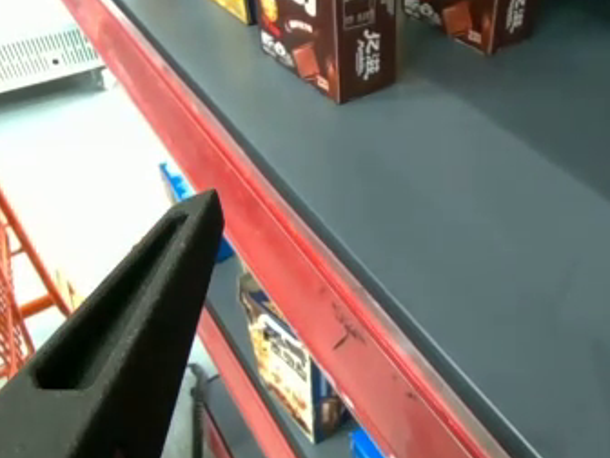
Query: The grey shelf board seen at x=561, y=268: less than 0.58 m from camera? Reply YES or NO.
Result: YES
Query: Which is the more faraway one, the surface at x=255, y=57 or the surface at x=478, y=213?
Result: surface at x=255, y=57
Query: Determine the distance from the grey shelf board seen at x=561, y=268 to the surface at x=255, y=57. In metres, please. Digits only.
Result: 0.268
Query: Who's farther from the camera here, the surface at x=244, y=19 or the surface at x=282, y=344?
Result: surface at x=282, y=344
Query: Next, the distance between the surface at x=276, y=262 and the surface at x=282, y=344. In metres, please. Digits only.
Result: 0.290
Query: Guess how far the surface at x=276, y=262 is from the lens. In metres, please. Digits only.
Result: 0.317
